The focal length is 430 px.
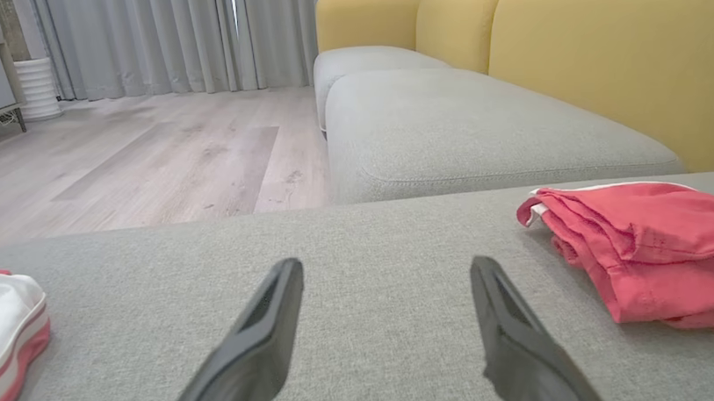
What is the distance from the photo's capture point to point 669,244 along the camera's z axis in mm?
220

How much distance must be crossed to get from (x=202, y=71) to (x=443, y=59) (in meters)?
2.152

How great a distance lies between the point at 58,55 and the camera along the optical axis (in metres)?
3.356

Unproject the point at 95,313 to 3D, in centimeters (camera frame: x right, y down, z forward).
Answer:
(-17.4, 7.6, 28.8)

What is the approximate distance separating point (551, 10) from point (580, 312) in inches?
45.60

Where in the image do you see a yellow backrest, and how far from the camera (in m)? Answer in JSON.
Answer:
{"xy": [700, 32], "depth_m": 0.686}

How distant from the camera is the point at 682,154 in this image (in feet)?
2.358

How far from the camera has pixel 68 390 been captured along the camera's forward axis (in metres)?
0.225

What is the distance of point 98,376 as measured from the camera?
23.3 cm

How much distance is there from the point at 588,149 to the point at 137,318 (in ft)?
2.166

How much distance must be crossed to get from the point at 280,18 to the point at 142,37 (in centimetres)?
103.1

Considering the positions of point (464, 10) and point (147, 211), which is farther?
point (464, 10)

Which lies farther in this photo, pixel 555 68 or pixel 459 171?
pixel 555 68

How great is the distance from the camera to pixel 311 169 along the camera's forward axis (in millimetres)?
1706

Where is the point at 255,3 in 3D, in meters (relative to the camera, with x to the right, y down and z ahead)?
(-0.752, -1.461, 3.363)

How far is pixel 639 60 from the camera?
82.6 centimetres

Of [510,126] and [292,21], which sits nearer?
[510,126]

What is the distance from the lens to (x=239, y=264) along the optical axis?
33.3cm
